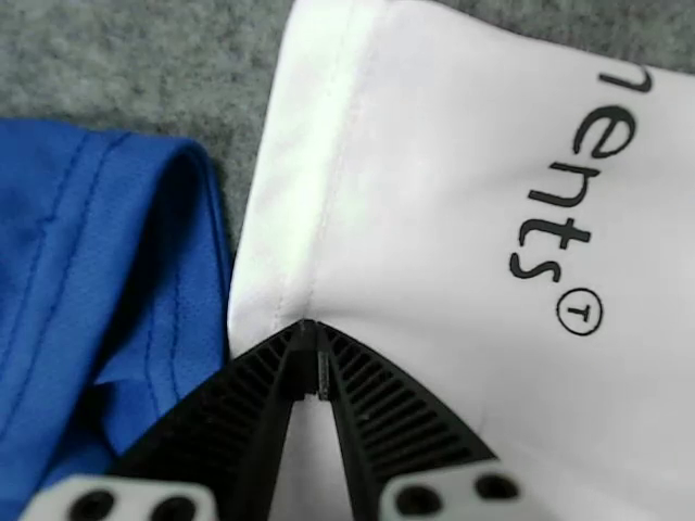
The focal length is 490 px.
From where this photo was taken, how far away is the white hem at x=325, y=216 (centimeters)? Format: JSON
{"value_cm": 12.0}

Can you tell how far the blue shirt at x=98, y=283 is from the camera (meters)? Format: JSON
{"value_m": 0.103}

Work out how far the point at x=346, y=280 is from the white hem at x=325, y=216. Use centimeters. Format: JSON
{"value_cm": 1.7}

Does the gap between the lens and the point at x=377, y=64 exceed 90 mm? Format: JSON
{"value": true}

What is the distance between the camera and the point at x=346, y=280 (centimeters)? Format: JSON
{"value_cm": 12.2}

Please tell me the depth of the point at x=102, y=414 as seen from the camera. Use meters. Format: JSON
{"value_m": 0.120}

